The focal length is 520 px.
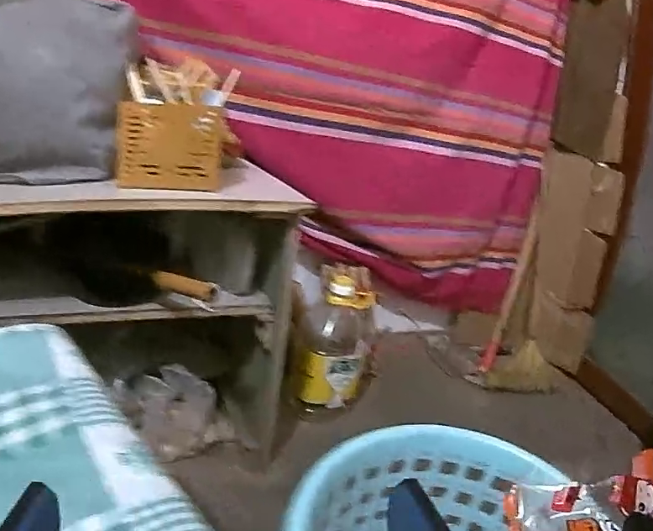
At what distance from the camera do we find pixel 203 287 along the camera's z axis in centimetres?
68.1

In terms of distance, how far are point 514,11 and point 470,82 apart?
28.8cm

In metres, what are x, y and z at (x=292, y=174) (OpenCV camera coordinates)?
(-0.072, -0.208, 1.175)

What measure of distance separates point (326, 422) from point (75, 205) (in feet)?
2.574

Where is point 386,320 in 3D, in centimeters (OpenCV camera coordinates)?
(18.7, 16.5, 160.1)

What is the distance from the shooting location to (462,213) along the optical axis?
1.451 meters

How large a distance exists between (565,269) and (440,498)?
1.444m

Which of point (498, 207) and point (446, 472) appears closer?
point (446, 472)

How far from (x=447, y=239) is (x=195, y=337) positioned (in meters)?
0.773

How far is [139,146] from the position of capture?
0.716m

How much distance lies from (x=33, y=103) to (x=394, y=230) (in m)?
0.935

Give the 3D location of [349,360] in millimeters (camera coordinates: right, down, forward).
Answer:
(54, 212, 1157)

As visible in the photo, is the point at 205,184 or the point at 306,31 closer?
the point at 205,184

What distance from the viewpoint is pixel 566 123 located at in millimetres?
1570

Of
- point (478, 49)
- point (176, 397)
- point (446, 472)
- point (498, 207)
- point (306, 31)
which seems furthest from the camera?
point (498, 207)

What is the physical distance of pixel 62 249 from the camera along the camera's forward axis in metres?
0.875

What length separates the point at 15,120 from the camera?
66.5cm

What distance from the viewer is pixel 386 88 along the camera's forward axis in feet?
3.928

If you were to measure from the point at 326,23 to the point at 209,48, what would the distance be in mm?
273

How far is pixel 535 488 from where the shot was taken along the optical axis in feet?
0.827

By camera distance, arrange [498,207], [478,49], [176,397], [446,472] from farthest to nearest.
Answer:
[498,207] > [478,49] > [176,397] > [446,472]

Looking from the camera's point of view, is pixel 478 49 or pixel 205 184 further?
pixel 478 49

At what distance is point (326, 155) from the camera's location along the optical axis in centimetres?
119.4
